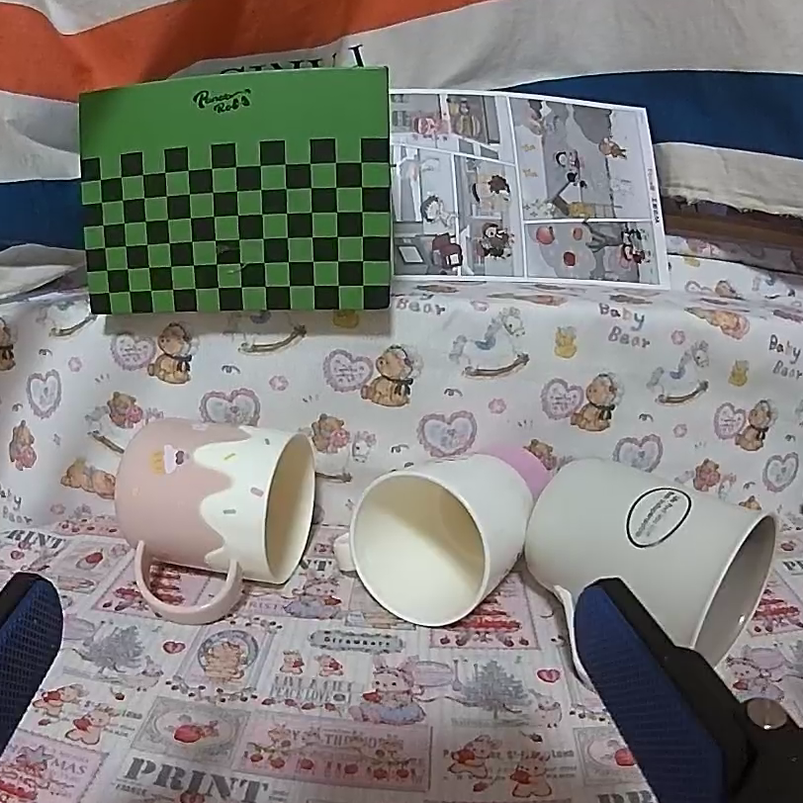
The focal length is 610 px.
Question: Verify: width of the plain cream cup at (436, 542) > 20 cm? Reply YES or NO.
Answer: NO.

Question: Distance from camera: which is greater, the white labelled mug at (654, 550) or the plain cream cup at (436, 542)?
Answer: In this photo, of the white labelled mug at (654, 550) and the plain cream cup at (436, 542), the more distant one is the plain cream cup.

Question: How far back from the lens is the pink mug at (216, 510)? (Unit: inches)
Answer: In camera coordinates, the pink mug at (216, 510) has a depth of 11.5 in.

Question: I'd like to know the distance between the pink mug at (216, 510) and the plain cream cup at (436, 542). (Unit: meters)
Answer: From the pink mug at (216, 510) to the plain cream cup at (436, 542) it is 0.115 m.

